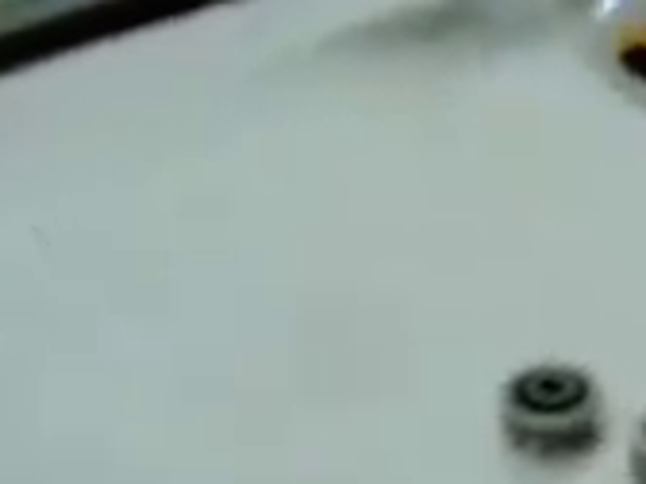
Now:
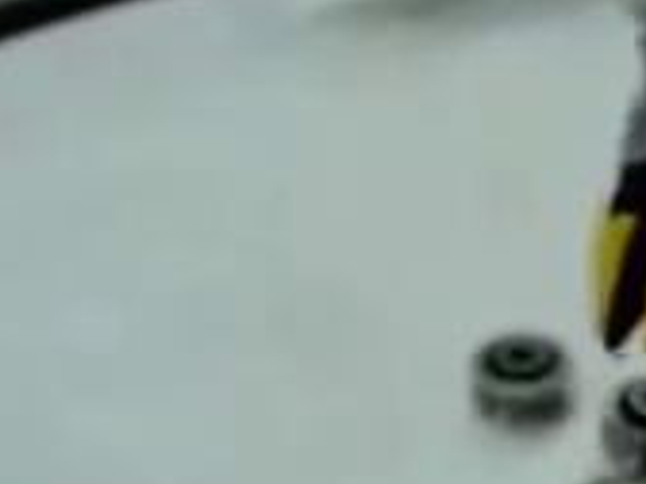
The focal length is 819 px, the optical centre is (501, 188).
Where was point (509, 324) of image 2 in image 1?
[537, 356]
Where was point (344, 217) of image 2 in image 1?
[367, 248]
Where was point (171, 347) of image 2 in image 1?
[201, 384]
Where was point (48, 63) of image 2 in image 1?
[61, 94]
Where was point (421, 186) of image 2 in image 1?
[442, 215]
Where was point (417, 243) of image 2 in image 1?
[441, 274]
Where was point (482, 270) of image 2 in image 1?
[507, 300]
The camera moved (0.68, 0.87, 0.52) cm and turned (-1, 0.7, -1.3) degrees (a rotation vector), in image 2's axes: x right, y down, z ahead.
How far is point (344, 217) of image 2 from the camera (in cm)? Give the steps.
Match in image 1: (367, 248)
Lens distortion: small
With the camera's turn undone = (367, 248) rotated by (1, -0.7, 1.3) degrees = (356, 231)
Disparity in y = 231 - 217 = 14 px
Pixels from centre = 231 - 188 = 43 px
Depth = (focal length * move down - pixels from centre * move ahead) / disparity = (819 * 0.87 - 43 * 0.52) / 14 = (712.53 - 22.36) / 14 = 690.17 / 14 = 49.3 cm
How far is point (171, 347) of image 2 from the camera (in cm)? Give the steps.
Match in image 1: (201, 384)
Lens distortion: too large to triangulate
Estimated depth ≈ 36.5 cm
